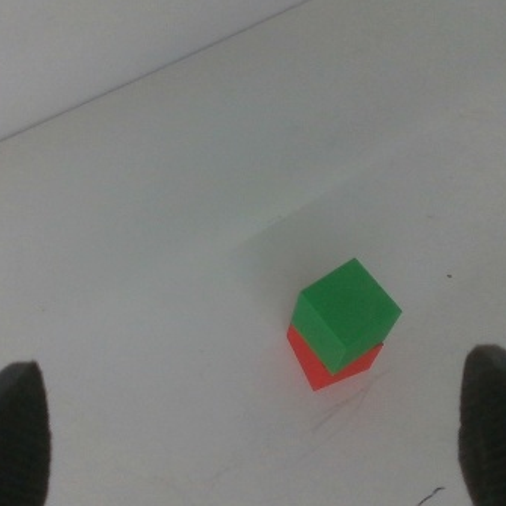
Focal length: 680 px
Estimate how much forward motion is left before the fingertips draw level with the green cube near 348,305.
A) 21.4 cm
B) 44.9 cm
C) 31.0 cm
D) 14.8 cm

C

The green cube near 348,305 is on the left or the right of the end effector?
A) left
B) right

B

